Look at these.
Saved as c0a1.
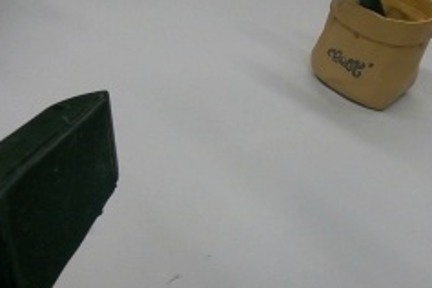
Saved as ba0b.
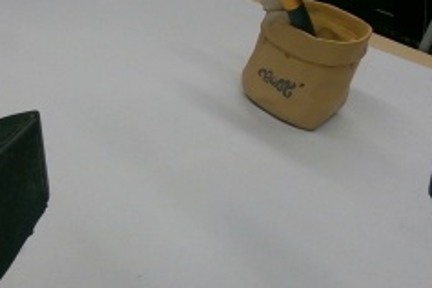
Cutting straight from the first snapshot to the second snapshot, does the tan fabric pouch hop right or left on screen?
Left.
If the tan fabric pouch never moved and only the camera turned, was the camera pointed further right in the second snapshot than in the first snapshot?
Yes.
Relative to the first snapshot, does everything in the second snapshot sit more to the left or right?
Left.
